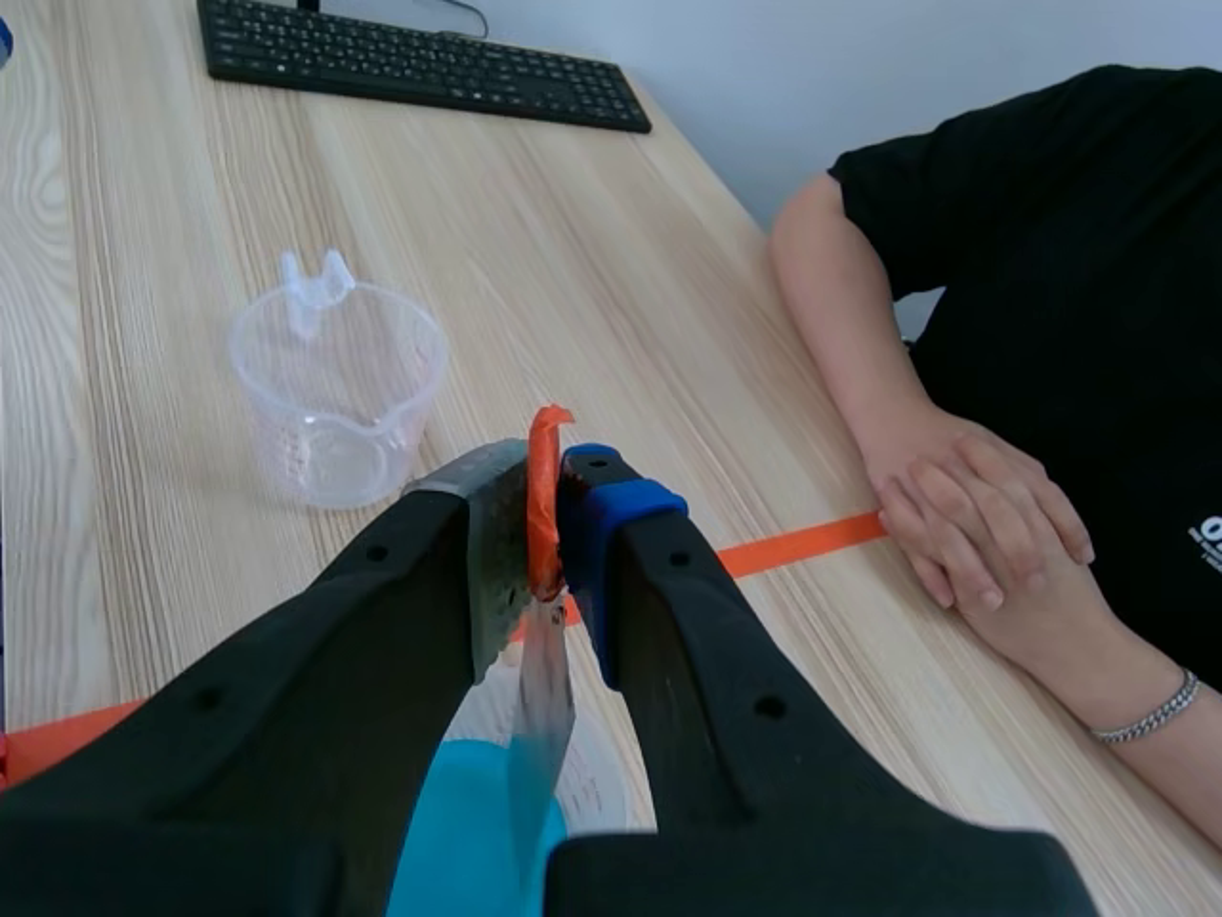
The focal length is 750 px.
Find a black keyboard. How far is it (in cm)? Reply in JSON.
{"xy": [256, 42], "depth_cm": 62.5}
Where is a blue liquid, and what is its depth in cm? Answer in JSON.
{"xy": [455, 860], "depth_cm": 28.1}
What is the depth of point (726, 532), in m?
0.466
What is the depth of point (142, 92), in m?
0.553
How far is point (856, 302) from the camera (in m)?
0.589
